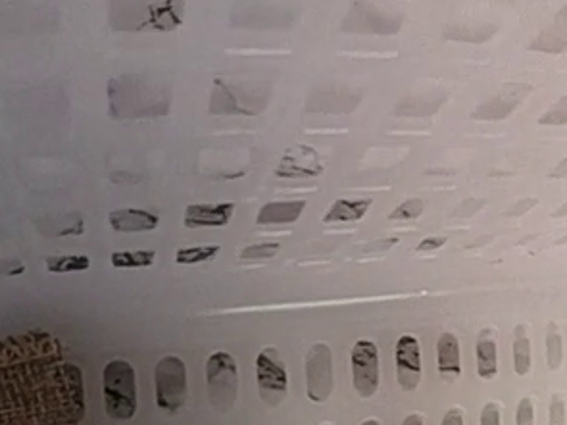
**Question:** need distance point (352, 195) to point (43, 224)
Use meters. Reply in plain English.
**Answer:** Straight line: 0.044 m.

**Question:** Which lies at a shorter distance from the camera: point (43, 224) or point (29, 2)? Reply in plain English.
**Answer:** Going with point (29, 2).

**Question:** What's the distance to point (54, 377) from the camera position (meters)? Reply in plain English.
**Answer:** The camera is 0.105 m from point (54, 377).

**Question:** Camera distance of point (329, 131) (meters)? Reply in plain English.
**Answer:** Looks like 0.076 m.

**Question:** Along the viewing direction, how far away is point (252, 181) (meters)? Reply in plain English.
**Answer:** Around 0.084 m.

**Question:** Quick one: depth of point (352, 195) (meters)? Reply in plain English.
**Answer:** Depth: 0.093 m.

